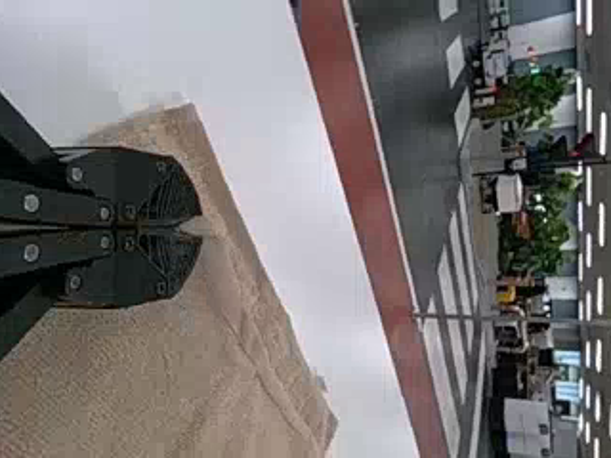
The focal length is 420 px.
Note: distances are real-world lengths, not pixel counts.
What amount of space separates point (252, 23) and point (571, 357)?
39.077 ft

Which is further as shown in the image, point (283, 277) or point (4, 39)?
point (283, 277)

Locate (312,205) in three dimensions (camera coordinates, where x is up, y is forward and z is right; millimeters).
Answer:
(23, 397, 7)

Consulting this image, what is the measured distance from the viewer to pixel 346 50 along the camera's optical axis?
2.609 m

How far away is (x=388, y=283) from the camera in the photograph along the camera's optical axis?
306.3 centimetres

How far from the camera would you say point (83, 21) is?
210mm

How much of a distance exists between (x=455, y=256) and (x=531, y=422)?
403.0 centimetres

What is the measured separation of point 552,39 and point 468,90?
6523 mm

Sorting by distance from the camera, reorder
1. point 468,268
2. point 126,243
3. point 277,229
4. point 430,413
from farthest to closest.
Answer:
point 468,268, point 430,413, point 277,229, point 126,243

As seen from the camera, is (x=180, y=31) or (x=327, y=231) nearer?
(x=180, y=31)

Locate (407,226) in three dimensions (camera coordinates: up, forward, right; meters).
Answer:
(0.025, 3.589, 0.904)

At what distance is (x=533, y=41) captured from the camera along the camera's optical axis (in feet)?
38.741

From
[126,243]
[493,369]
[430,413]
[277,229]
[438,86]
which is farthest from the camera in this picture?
[493,369]

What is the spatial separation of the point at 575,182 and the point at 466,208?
6.813 metres

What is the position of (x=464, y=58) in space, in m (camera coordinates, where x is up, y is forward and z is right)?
(3.206, 7.476, 2.988)

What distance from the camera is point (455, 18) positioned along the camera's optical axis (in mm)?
6688

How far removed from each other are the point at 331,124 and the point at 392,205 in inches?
44.23

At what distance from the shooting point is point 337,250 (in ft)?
1.438

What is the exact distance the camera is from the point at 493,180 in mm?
7091

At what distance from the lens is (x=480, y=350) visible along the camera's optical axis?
6.659 meters

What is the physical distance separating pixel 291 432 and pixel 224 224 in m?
0.186

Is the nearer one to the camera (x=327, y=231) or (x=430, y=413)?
(x=327, y=231)

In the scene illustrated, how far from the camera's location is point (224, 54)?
30.0cm
